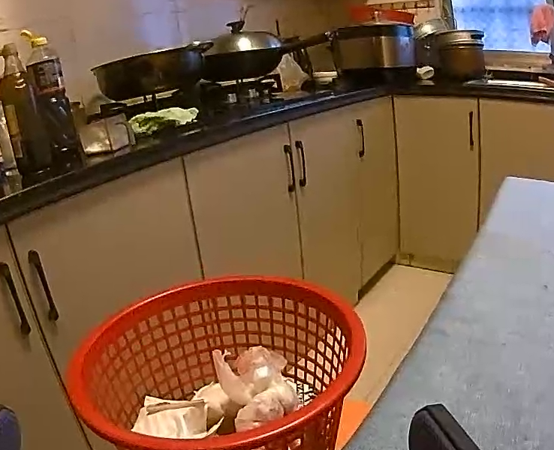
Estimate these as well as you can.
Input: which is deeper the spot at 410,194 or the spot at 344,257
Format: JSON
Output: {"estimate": "spot at 410,194"}
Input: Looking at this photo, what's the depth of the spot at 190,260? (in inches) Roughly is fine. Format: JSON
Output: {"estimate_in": 38}
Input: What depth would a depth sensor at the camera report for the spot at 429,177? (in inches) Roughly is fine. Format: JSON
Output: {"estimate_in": 70}
